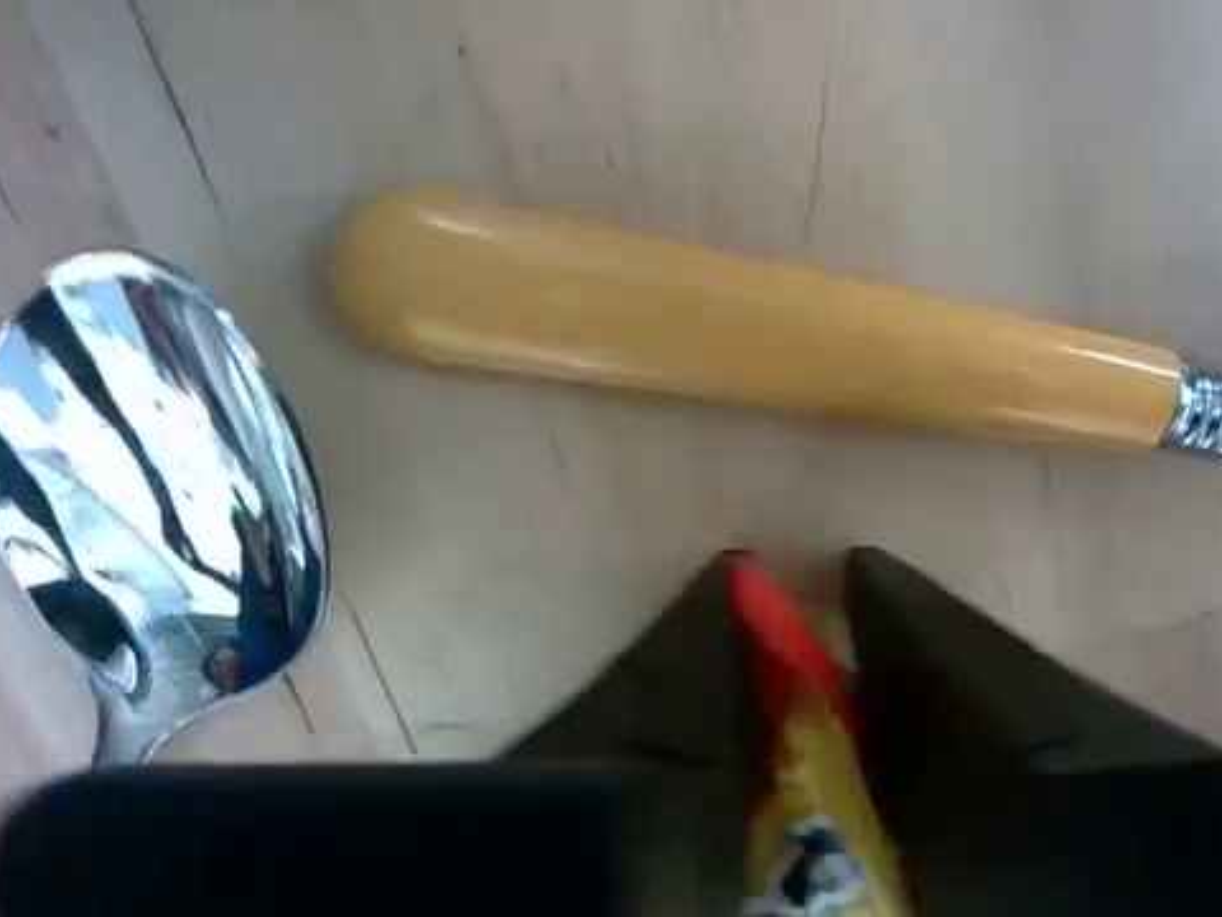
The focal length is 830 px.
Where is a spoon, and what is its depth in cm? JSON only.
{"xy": [154, 546], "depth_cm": 8.8}
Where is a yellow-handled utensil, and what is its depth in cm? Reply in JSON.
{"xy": [770, 327], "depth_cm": 9.3}
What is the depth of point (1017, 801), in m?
0.057
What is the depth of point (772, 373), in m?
0.094
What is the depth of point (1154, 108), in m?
0.095
